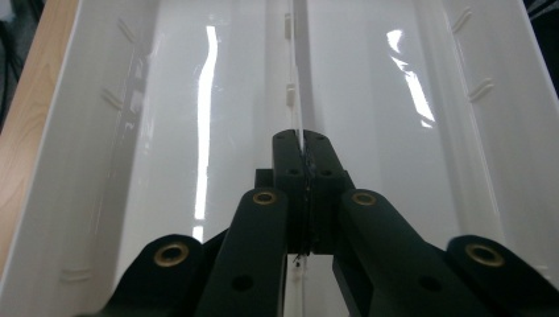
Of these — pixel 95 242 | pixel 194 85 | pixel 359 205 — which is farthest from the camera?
pixel 194 85

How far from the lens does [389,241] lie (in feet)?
0.211

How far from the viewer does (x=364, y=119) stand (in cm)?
19.3

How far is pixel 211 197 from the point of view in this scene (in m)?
0.183

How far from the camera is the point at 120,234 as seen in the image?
17.8 cm

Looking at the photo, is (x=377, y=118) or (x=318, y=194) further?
(x=377, y=118)

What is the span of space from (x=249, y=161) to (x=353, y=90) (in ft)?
0.288

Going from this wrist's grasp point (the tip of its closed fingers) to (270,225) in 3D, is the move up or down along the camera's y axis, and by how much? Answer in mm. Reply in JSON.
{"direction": "down", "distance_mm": 21}

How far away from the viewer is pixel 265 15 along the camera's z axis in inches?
8.68

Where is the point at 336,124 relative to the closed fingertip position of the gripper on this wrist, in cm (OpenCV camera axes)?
(3.4, -1.8, 8.6)

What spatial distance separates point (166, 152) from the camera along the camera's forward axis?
0.194 metres

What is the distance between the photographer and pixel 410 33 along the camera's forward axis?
21.0 centimetres

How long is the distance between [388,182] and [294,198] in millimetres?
111

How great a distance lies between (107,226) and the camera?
175 mm

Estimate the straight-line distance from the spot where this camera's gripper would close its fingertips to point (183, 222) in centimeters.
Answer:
10.7

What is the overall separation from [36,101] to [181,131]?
0.276m

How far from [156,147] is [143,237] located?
5.9 centimetres

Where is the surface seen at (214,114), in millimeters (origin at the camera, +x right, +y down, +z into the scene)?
(-46, -31, 200)

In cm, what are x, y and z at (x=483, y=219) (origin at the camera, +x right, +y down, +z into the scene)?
(12.0, 3.6, 16.8)

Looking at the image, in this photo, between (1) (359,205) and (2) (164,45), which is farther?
(2) (164,45)

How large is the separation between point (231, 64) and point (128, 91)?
0.246 ft

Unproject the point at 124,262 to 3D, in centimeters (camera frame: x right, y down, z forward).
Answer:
(-9.4, 6.3, 17.3)

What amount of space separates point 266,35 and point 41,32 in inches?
14.26

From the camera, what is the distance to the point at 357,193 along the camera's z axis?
3.26 inches

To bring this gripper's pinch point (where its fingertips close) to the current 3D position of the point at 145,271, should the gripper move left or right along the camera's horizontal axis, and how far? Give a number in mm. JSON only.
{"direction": "left", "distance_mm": 32}

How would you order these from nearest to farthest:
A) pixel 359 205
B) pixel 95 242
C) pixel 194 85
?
pixel 359 205 < pixel 95 242 < pixel 194 85
